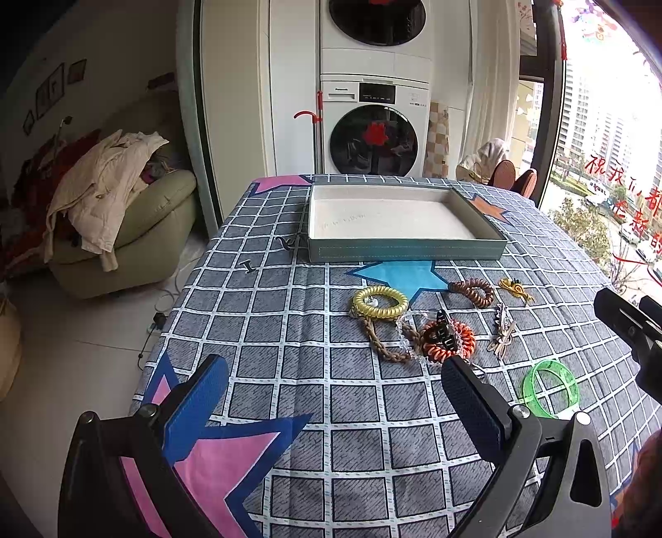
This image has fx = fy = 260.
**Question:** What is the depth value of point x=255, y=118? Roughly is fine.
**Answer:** Estimated at 90 centimeters.

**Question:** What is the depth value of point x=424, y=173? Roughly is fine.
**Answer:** Estimated at 142 centimeters.

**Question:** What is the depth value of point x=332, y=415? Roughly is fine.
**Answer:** Estimated at 18 centimeters.

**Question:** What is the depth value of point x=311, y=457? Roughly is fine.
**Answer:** Estimated at 15 centimeters.

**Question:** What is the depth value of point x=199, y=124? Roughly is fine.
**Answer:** Estimated at 87 centimeters.

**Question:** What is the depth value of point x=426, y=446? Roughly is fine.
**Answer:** Estimated at 16 centimeters.

